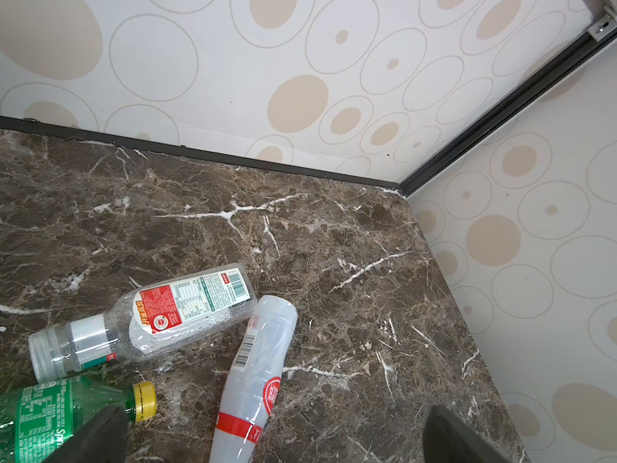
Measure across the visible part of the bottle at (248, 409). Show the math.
Real size ~ 5.0 cm
Opposite edges: (220, 401), (268, 416)
Size in pixels = sqrt((268 - 220)**2 + (416 - 401)**2) = 50 px
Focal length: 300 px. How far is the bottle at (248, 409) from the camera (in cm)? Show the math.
Distance = focal length * real size / size in pixels = 300 * 5.0 / 50 = 30.0 cm
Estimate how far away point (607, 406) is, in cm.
51.8
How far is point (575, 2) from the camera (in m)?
0.459
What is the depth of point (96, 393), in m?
0.241
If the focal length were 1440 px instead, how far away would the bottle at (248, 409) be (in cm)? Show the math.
Distance = focal length * real size / size in pixels = 1440 * 5.0 / 50 = 144.0 cm
